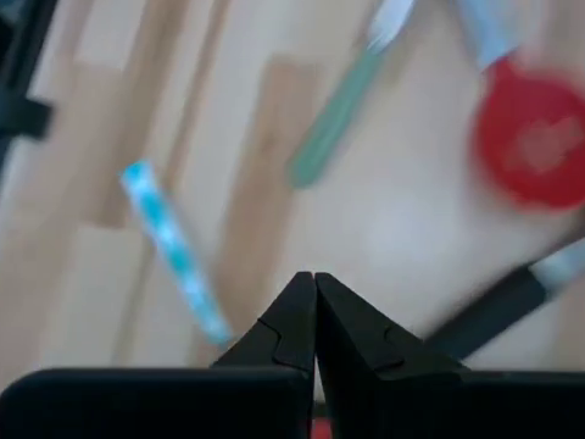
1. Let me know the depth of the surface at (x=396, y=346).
0.064 m.
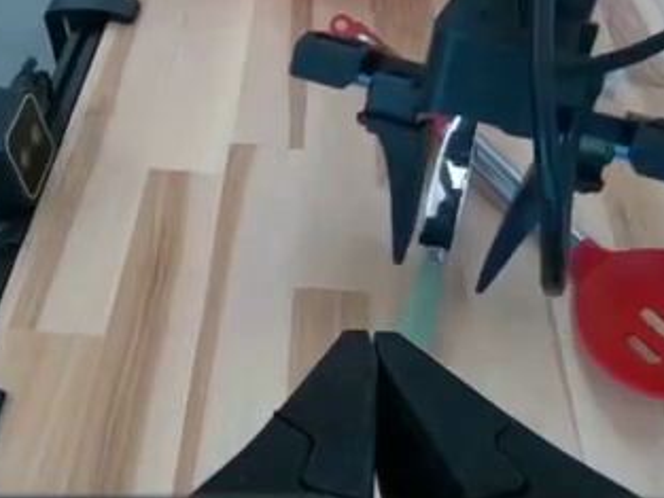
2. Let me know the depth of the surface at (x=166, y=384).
0.310 m.
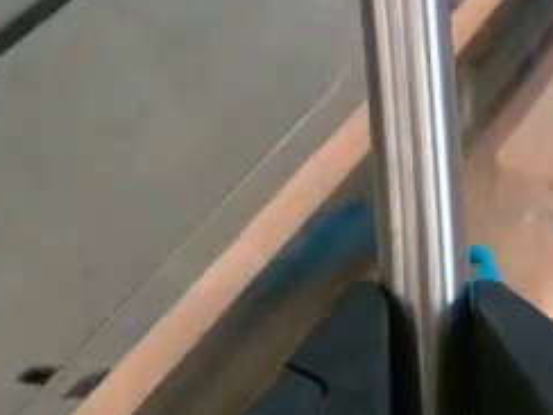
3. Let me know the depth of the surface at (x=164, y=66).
1.555 m.
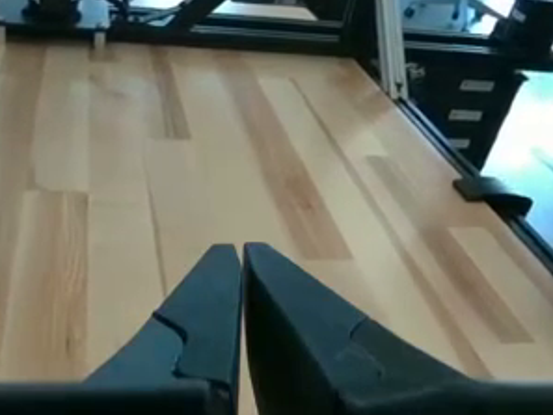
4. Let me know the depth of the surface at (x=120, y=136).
0.487 m.
